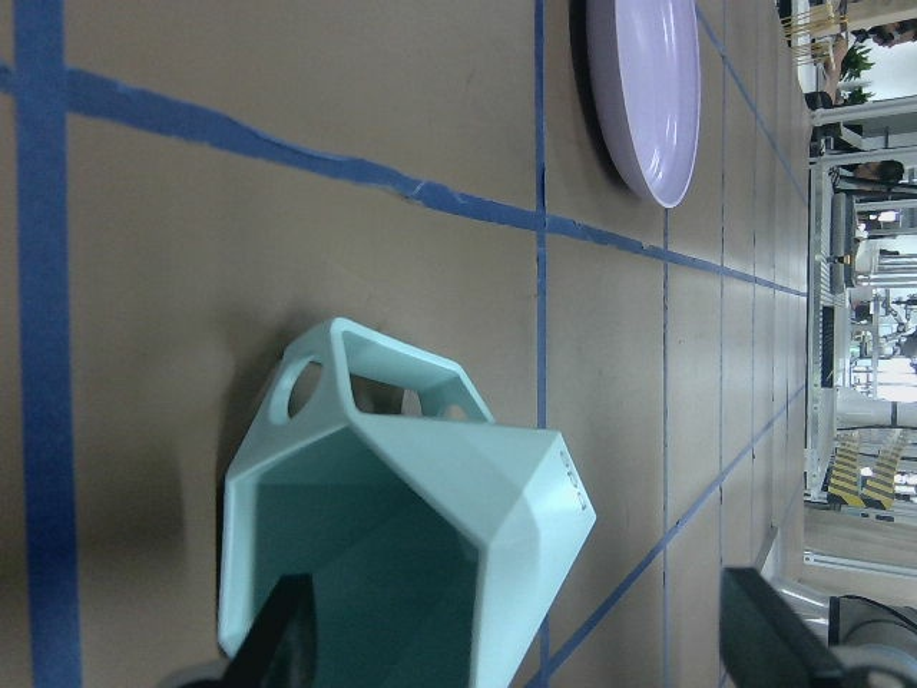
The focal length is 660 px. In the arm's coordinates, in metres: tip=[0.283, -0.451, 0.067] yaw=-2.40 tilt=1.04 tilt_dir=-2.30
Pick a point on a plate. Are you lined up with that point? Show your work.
Plate: at (645, 50)
Where the gripper would land if it went straight down: (513, 585)
Offset right in the picture ≈ 0.346 m
Offset up in the picture ≈ 0.261 m
Picture right, in the arm's axes = (cos(yaw), sin(yaw)) = (cos(-2.40), sin(-2.40)) = (-0.737, -0.675)
Picture up, in the arm's axes = (-sin(yaw), cos(yaw)) = (0.675, -0.737)
Move = offset right × picture right + offset up × picture up = 0.346 × (-0.737, -0.675) + 0.261 × (0.675, -0.737) = (-0.079, -0.426) m
Target = tip + move = (0.283, -0.451) + (-0.079, -0.426) = (0.204, -0.877) m
Distance to move = √((-0.079)² + (-0.426)²) = 0.433 m
Lined up (within 0.02 m)? 0.433 ≥ 0.02, so no
